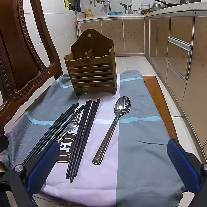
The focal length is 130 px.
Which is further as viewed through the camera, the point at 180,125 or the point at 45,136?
the point at 180,125

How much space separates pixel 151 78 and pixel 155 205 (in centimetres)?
43.1

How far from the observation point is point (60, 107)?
1.270 ft

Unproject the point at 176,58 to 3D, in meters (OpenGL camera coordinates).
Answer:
(0.558, 0.356, -0.842)

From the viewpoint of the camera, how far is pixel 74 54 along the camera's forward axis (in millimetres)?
402

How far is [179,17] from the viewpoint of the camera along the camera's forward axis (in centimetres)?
65.1

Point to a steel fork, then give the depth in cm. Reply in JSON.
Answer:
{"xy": [72, 122], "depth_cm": 32.0}

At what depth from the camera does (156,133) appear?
0.777ft

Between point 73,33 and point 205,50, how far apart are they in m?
1.802

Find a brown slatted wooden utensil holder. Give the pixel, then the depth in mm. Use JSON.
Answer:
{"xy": [92, 72], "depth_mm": 372}

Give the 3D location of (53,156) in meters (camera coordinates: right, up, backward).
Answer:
(-0.043, -0.044, -0.096)

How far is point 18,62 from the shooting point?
306 mm

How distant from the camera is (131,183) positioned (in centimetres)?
16.5

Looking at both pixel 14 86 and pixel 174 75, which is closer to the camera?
pixel 14 86

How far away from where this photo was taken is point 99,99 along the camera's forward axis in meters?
0.384

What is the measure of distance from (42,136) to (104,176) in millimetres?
194

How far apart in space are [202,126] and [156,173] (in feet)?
1.983

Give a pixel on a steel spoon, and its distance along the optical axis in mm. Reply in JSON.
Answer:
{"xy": [113, 126], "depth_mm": 281}

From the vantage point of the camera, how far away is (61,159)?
23.1cm

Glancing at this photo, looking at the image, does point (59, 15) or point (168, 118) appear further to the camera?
point (59, 15)

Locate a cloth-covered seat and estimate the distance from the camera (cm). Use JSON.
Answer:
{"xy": [141, 135], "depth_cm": 24.3}
